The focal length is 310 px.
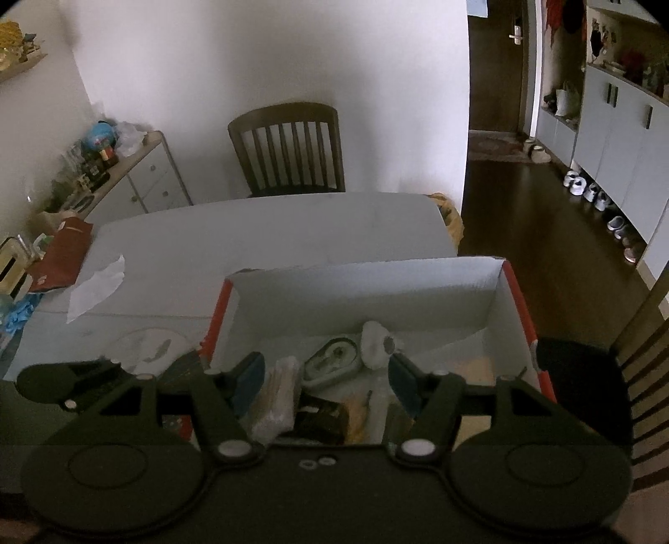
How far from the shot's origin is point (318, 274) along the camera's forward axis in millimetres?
295

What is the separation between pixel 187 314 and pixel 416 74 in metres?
1.081

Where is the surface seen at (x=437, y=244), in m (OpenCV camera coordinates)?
(0.162, -0.062, 0.446)

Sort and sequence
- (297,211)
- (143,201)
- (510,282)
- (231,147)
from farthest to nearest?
(231,147), (143,201), (297,211), (510,282)

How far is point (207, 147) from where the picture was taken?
3.915 feet

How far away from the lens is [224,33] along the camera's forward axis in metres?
0.814

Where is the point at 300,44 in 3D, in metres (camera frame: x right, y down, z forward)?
(-0.101, -0.855, 0.862)

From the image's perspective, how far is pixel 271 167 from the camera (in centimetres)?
124.5

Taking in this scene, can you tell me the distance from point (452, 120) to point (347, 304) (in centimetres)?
107.7

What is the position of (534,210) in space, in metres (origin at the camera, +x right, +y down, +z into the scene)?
(1.300, -0.474, 1.620)

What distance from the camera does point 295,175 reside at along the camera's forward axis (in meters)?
1.249

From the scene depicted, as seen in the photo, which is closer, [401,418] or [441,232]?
[401,418]

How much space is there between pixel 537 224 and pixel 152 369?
1.950 meters

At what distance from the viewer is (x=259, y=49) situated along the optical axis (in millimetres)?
875

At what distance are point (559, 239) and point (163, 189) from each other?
6.819 feet

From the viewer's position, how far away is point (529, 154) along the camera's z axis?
204.6 cm

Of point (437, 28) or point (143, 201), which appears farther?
point (143, 201)

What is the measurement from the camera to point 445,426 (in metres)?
0.066

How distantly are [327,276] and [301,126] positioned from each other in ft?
3.334

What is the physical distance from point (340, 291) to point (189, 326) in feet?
0.783

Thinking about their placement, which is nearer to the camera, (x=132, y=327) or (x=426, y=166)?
(x=132, y=327)

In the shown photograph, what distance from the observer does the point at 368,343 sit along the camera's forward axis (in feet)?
1.029

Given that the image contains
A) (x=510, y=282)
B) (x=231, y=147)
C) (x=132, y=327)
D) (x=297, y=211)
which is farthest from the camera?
(x=231, y=147)
